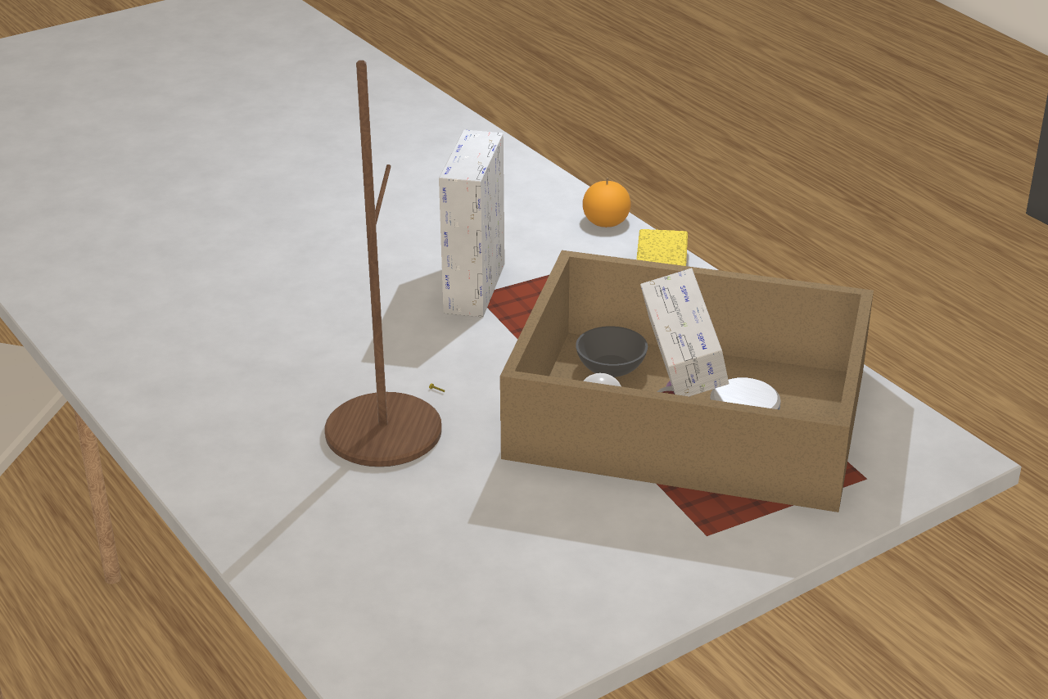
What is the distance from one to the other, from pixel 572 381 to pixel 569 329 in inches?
11.98

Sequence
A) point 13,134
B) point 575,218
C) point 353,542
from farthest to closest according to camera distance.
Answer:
point 13,134, point 575,218, point 353,542

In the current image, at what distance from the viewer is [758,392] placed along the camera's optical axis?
2.05m

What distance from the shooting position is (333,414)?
2063 mm

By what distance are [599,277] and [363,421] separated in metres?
0.37

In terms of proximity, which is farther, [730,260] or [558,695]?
[730,260]

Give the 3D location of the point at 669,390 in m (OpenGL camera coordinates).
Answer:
(0.176, -0.050, -2.036)

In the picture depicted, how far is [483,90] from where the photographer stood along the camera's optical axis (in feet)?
15.48

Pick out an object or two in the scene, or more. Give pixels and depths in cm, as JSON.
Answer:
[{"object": "box", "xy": [684, 333], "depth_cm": 198.5}]

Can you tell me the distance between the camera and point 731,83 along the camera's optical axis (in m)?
4.75

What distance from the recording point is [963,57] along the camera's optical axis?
16.069 feet

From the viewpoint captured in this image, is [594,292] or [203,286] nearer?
[594,292]

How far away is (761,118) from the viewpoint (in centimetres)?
456.4

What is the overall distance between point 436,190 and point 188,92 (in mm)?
565

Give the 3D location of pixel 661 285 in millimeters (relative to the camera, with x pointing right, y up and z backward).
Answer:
(165, 78, -2033)

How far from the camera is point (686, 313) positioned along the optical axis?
2.00 meters

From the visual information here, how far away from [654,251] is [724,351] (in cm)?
22.9

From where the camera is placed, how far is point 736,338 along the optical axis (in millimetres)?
2173
